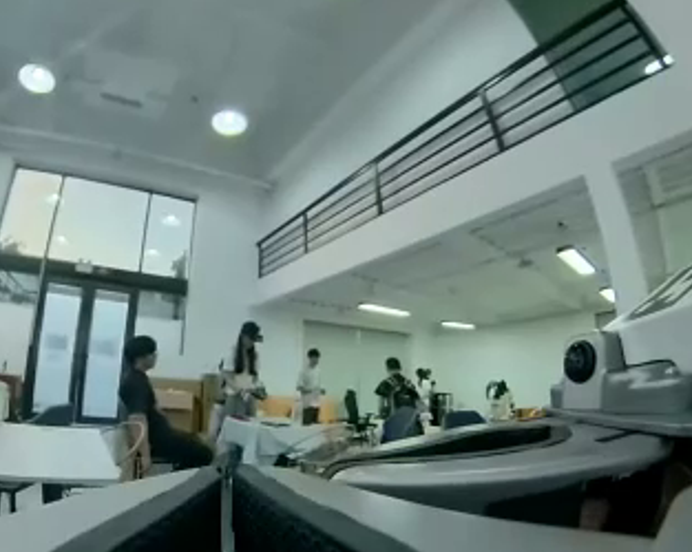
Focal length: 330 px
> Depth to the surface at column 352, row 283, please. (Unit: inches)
192.4 inches.
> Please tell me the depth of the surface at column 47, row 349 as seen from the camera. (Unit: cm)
377.0 centimetres.
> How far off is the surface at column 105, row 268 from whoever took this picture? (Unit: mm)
4643 millimetres.
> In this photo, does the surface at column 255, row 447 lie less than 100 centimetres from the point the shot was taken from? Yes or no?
No.
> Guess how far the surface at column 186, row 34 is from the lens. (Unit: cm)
358.9 centimetres.
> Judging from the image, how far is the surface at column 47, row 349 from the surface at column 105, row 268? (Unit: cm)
173.6 centimetres.
